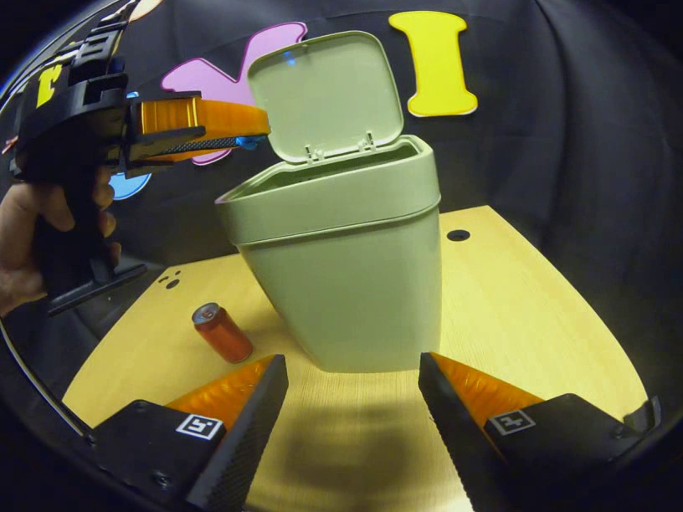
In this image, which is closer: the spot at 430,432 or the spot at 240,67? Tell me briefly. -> The spot at 430,432 sits closer.
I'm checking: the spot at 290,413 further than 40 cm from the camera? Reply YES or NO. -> NO
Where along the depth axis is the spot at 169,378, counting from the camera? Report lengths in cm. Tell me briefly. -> About 38.9 cm from the camera.
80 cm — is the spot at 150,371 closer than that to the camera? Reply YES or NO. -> YES
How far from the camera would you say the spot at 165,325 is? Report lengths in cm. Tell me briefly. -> Roughly 55.0 cm from the viewpoint.
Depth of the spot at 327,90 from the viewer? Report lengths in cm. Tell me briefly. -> It's about 28.4 cm away.
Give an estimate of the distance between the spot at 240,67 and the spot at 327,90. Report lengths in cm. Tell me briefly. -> That's roughly 28.6 cm.
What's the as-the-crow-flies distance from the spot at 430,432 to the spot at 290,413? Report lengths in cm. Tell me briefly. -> roughly 18.2 cm
